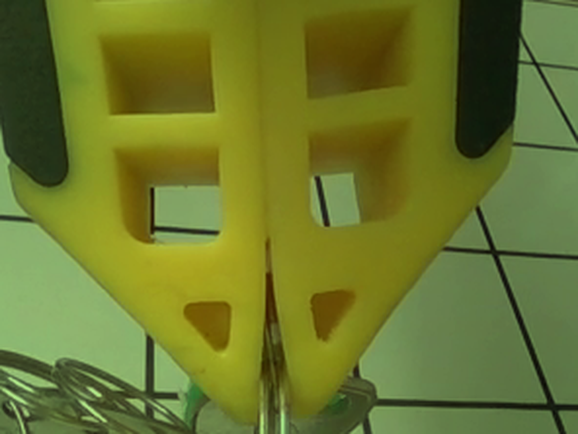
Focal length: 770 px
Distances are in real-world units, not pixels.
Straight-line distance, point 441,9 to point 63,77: 3.7cm.
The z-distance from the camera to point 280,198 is 7.9cm.
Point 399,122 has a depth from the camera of 7.9cm.
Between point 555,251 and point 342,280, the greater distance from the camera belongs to point 555,251.
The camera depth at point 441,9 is 7.5cm.
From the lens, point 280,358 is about 8.7cm away.
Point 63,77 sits 7.3cm from the camera.
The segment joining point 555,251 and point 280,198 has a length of 42.5cm.
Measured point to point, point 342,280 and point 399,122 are 1.8cm apart.
